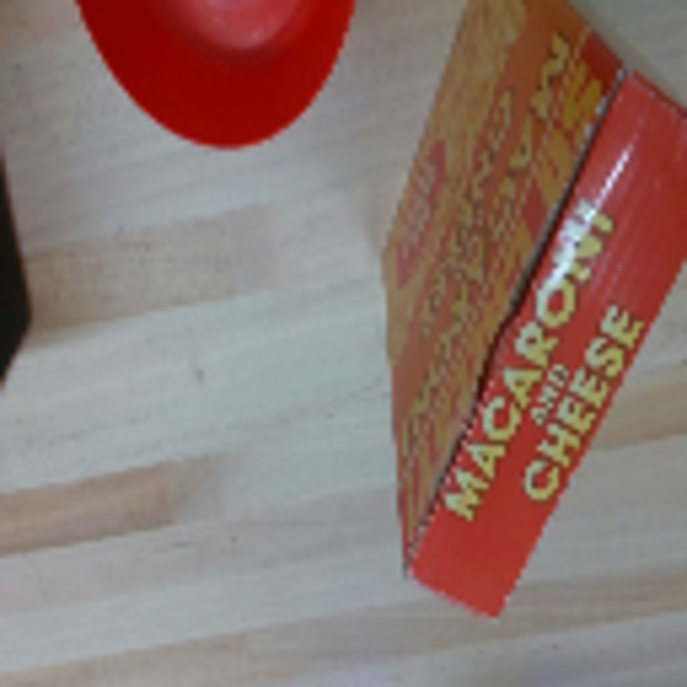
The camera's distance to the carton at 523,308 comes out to 18.2 cm.
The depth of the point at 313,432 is 36.9 cm.
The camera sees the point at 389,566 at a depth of 40.6 cm.
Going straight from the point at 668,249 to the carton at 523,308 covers 3.8 cm.
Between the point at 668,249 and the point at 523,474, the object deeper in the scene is the point at 523,474.
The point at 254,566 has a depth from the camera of 40.5 cm.
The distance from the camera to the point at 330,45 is 27.9 cm.
